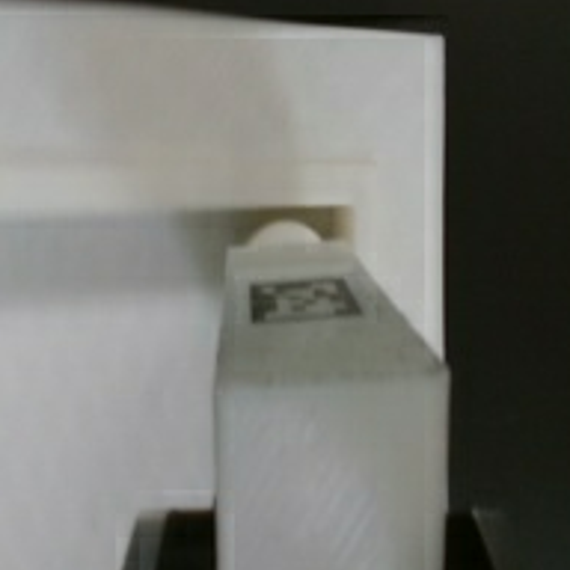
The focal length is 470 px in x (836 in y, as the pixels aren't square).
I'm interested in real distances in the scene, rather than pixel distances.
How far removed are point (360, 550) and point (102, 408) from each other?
10.7cm

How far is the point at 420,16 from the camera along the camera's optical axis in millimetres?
160

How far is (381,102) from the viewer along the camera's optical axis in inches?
5.14

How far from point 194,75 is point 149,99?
0.039ft

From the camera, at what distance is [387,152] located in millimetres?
131

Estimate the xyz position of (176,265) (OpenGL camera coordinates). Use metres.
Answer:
(-0.035, 0.003, -0.150)

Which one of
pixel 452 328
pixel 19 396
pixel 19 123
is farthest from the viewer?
pixel 452 328

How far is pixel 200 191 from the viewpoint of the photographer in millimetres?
124

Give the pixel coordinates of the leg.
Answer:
(322, 414)

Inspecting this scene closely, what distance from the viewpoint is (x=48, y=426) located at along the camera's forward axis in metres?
0.146

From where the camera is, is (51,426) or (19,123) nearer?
(19,123)

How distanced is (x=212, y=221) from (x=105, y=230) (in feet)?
0.107

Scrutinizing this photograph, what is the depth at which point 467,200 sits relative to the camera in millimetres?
166

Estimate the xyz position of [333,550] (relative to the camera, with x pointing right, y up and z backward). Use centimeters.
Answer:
(0.7, -2.1, -6.6)

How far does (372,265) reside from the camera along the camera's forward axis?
132 mm

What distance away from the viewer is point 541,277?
171 mm

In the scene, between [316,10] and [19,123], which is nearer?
[19,123]
